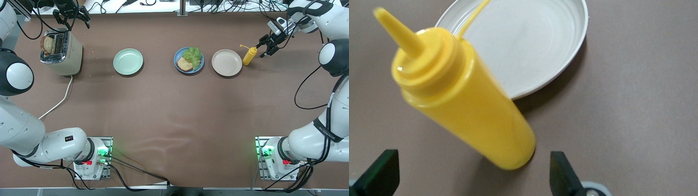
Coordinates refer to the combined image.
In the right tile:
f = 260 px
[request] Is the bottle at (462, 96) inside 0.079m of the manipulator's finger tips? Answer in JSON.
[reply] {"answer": true}
